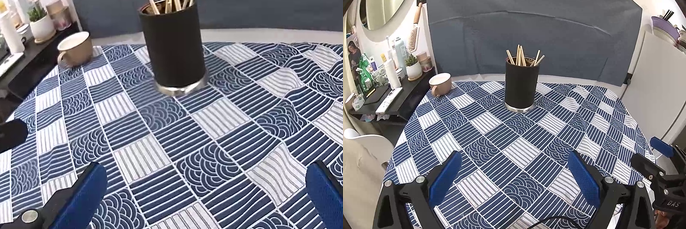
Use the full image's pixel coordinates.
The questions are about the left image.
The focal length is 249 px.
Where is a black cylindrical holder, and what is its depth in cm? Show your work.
Pixel: (176, 50)
Opposite edges: (148, 52), (202, 44)
Size in pixels = sqrt((202 - 148)^2 + (52 - 44)^2) = 55 px
True size ≈ 10.1 cm
Depth = focal length * true size / size in pixels = 249 * 10.1 / 55 = 45.7 cm
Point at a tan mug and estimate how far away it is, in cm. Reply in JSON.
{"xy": [76, 48], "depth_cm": 59.3}
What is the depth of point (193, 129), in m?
0.409
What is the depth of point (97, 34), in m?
0.772
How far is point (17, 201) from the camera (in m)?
0.308
